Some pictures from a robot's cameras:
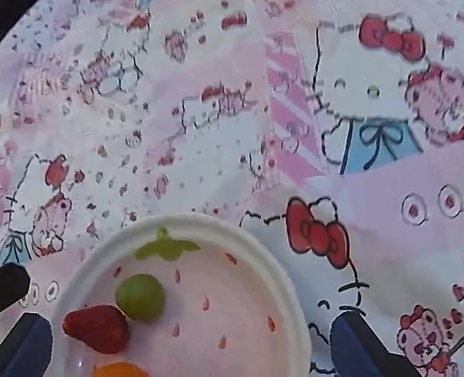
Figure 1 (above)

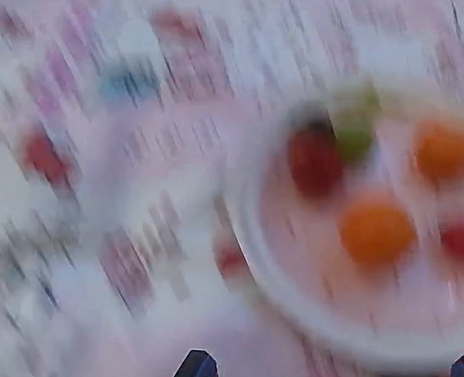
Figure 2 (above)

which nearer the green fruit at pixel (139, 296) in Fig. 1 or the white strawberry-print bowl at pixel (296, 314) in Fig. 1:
the white strawberry-print bowl
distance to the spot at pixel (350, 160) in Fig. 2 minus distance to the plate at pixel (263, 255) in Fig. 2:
1.6 in
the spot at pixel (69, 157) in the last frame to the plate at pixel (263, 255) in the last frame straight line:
5.2 in
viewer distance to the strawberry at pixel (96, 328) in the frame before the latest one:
9.4 in
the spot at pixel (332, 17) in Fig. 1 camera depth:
11.4 in
